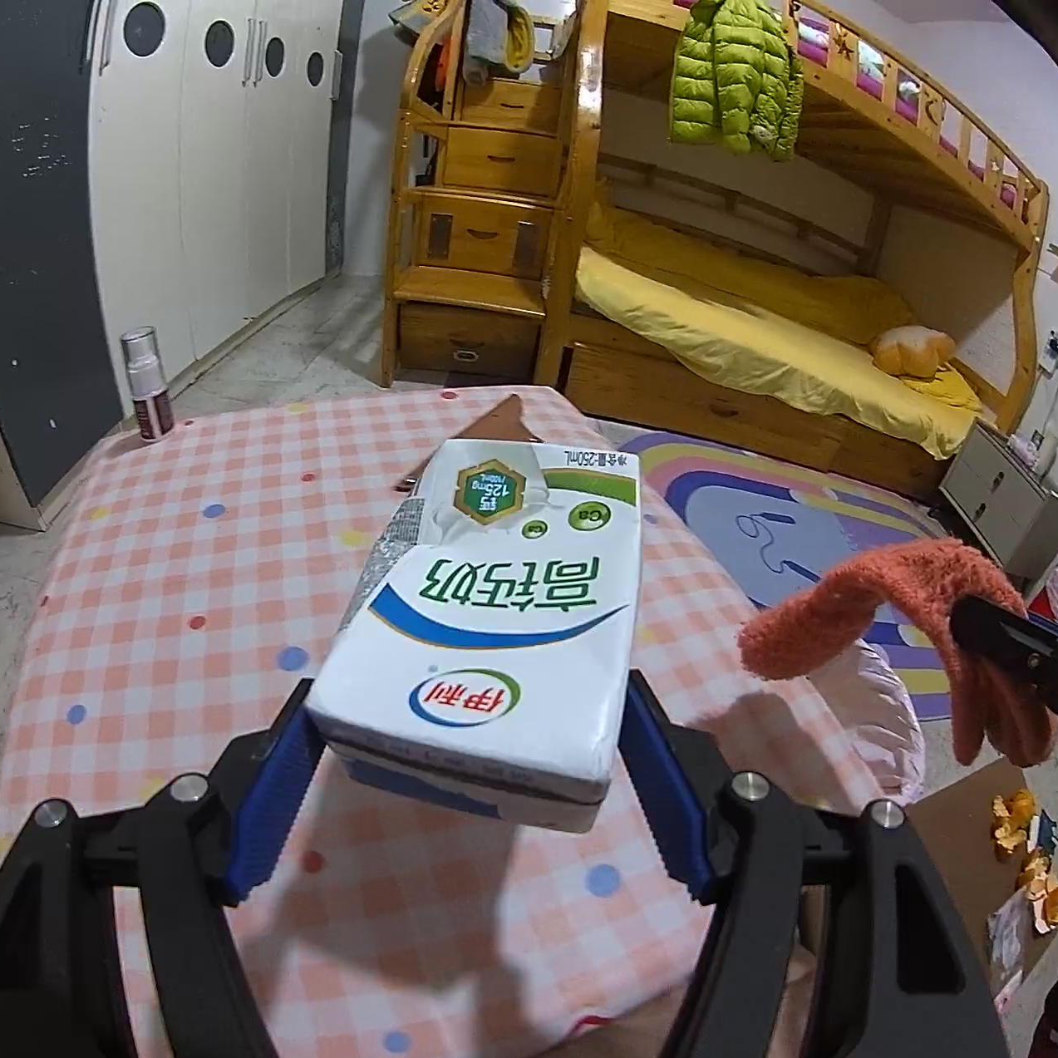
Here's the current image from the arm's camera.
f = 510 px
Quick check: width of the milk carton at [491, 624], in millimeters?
63 mm.
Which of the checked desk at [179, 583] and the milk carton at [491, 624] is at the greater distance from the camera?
The checked desk.
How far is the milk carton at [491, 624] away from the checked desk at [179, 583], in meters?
0.227 m.
